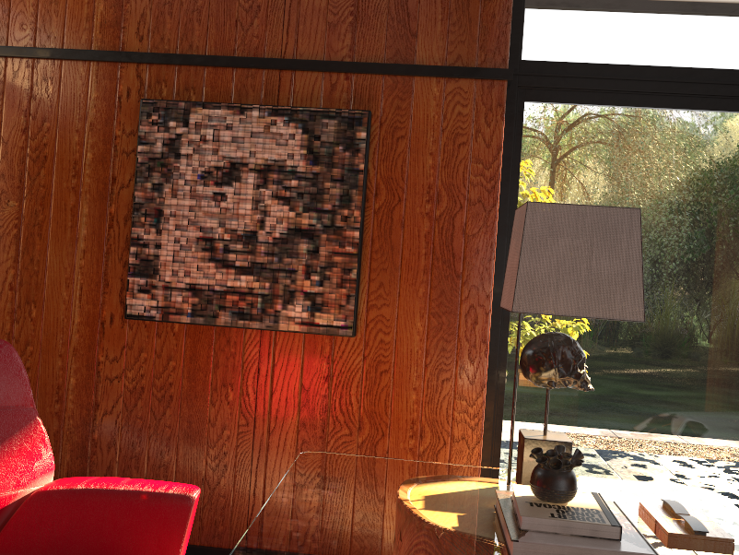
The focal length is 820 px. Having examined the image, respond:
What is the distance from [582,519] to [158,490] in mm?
903

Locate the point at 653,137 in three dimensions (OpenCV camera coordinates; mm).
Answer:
(1096, -539, 3177)

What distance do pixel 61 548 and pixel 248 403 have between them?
1438 millimetres

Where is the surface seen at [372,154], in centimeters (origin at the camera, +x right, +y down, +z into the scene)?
(1, -48, 317)

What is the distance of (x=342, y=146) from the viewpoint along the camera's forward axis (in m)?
3.10

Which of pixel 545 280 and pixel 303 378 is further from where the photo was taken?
pixel 303 378

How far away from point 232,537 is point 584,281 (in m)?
1.91

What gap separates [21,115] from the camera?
3.27 meters

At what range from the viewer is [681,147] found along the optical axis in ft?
10.4

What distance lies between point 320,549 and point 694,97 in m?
2.41

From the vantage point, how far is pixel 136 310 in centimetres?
317

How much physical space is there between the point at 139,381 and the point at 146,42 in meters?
1.35

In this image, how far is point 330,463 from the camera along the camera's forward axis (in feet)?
7.37

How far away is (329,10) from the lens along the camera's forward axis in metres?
3.18

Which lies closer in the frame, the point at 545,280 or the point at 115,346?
the point at 545,280

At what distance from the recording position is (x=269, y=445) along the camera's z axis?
3205mm

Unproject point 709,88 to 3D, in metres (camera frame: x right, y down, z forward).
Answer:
(1.30, -0.72, 3.14)

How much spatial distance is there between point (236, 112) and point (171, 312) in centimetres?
82

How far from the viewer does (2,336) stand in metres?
3.28

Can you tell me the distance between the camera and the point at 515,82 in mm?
3193

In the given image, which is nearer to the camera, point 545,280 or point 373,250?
point 545,280
